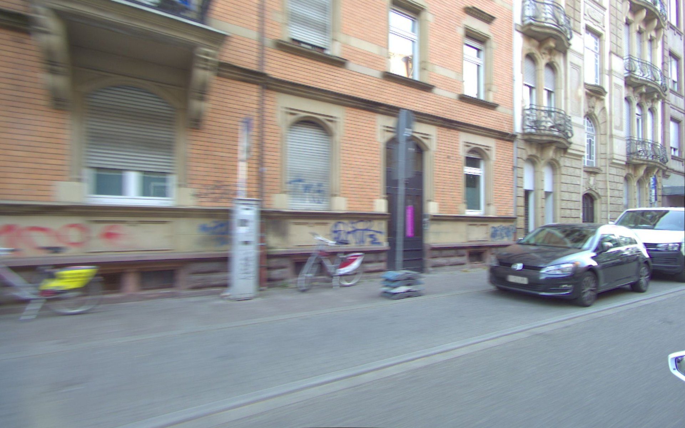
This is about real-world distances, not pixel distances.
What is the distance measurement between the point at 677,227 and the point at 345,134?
9.08 metres

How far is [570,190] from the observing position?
13.8 m

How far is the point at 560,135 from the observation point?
1228 centimetres

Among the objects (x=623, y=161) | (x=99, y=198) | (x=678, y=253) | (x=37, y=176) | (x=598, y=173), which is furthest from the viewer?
(x=623, y=161)

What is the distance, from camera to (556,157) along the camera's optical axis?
13.2 metres

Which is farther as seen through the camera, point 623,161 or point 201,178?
point 623,161

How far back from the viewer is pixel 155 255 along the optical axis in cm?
588

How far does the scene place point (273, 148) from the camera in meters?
7.33

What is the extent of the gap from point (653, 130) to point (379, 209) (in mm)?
18489

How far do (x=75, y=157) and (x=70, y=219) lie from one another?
36.5 inches

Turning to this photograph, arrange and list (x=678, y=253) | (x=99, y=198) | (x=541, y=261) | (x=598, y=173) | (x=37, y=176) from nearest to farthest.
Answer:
(x=37, y=176)
(x=99, y=198)
(x=541, y=261)
(x=678, y=253)
(x=598, y=173)

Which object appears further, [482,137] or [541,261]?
[482,137]

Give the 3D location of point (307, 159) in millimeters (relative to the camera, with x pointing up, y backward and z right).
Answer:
(1251, -7954, -856)

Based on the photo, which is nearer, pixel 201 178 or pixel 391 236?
pixel 201 178

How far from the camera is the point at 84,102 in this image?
5755 millimetres

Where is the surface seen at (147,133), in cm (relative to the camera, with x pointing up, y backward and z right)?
(141, -618, -348)

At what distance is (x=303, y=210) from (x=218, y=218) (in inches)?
70.5

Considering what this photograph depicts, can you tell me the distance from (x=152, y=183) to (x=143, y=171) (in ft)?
0.88

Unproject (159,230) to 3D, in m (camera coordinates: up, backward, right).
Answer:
(-0.24, -6.08, -3.21)

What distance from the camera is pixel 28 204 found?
5094mm

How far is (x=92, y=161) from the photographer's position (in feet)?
19.0

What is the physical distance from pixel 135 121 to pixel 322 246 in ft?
13.6

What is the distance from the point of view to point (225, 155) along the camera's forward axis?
21.9 ft
